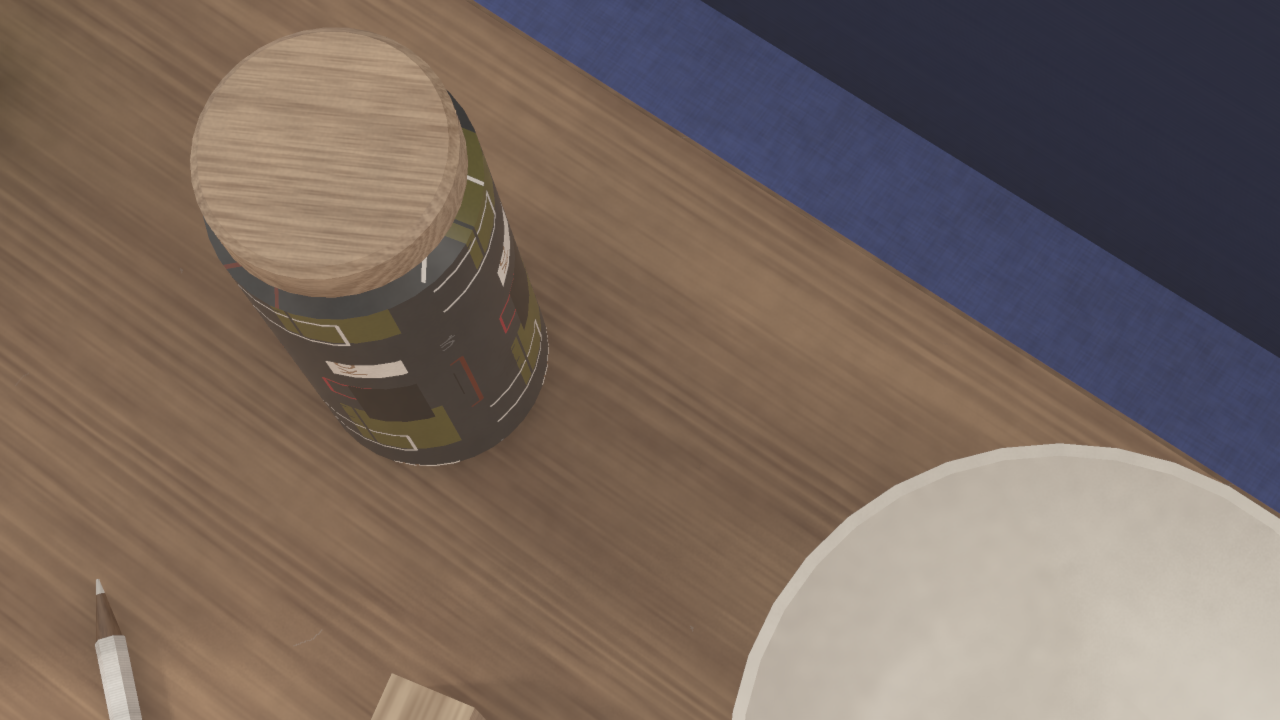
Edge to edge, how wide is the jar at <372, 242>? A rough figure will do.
0.06 metres
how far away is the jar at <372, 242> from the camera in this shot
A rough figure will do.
0.45 metres
